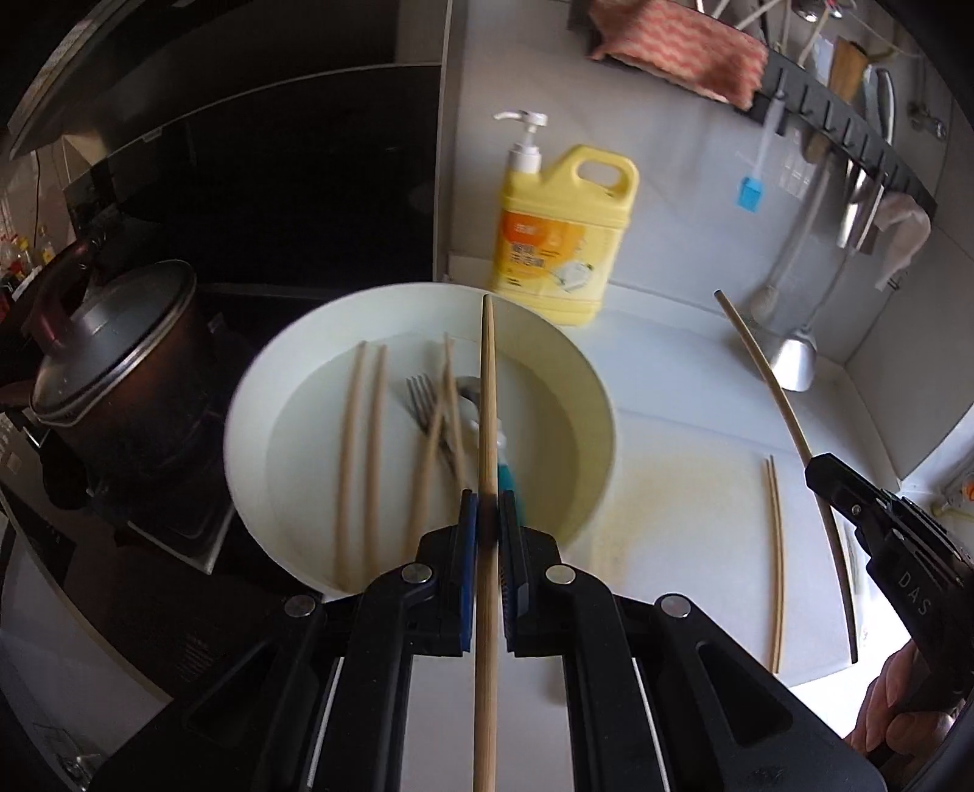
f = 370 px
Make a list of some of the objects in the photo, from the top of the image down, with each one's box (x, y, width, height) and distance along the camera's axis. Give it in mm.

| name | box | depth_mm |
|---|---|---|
| yellow detergent bottle | [491, 111, 148, 214] | 346 |
| metal ladle | [769, 247, 86, 145] | 400 |
| metal fork | [406, 373, 50, 103] | 324 |
| spoon with teal handle | [456, 376, 66, 148] | 322 |
| white cutting board | [566, 412, 283, 272] | 285 |

